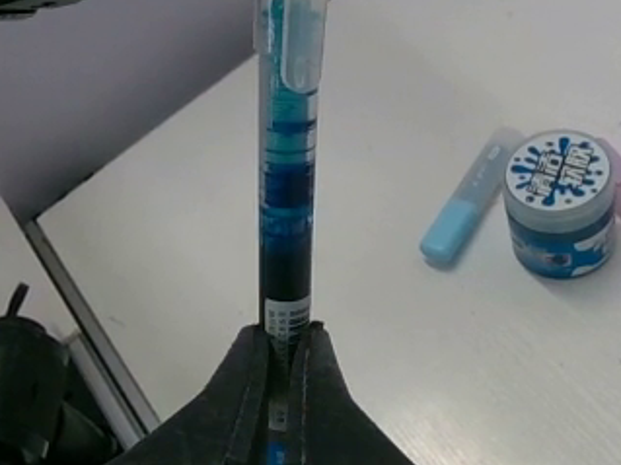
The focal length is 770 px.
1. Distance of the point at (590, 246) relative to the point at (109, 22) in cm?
44.6 cm
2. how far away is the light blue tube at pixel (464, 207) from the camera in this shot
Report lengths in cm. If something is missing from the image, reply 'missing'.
51.5 cm
